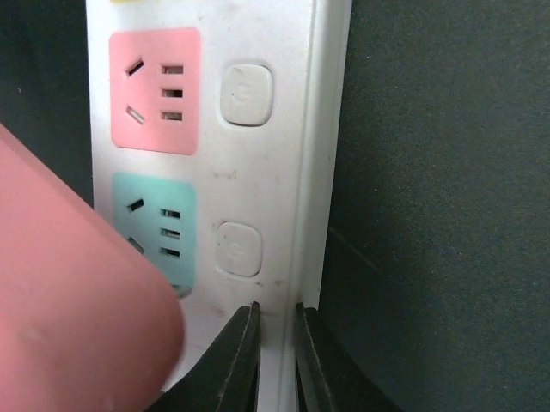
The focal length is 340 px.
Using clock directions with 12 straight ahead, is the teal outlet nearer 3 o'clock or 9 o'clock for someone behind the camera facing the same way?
9 o'clock

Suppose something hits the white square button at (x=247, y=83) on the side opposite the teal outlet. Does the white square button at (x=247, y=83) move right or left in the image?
Left

